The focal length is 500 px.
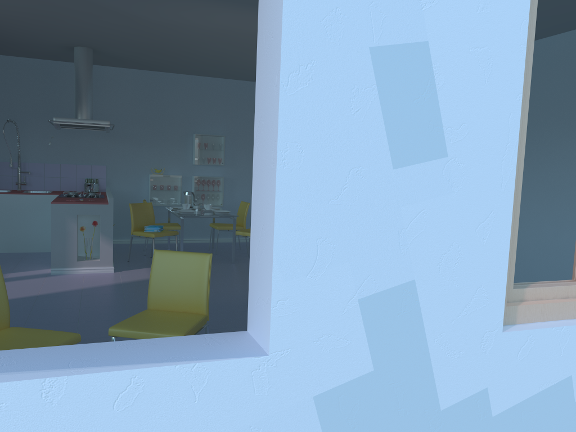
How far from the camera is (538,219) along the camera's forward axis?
4.44 meters

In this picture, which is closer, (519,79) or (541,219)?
(519,79)

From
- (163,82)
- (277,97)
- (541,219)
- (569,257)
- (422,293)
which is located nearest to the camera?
(277,97)

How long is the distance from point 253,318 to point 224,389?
8.8 inches

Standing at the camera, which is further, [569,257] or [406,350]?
[569,257]

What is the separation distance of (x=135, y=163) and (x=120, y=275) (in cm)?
244

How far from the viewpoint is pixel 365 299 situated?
1351mm

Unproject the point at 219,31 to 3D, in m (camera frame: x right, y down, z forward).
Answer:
(-0.67, -1.81, 4.89)

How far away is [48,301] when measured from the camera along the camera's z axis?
4.18m

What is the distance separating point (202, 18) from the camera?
448cm

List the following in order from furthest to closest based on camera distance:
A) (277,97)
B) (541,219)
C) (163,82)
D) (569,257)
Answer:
(163,82) > (541,219) > (569,257) > (277,97)

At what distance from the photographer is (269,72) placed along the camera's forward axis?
1274mm

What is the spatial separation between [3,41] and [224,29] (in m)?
2.79

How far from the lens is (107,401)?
1136mm

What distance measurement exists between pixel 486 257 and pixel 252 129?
6556 mm

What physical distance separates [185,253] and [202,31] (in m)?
2.95

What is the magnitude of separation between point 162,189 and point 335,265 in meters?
6.25

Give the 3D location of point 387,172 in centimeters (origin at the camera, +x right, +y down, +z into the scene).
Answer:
(27, -12, 133)

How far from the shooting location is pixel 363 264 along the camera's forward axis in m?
1.34

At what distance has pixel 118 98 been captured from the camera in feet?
23.1

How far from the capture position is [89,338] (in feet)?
11.0

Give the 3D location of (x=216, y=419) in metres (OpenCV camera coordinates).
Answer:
(-0.18, 0.50, 1.23)

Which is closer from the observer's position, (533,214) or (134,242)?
(533,214)
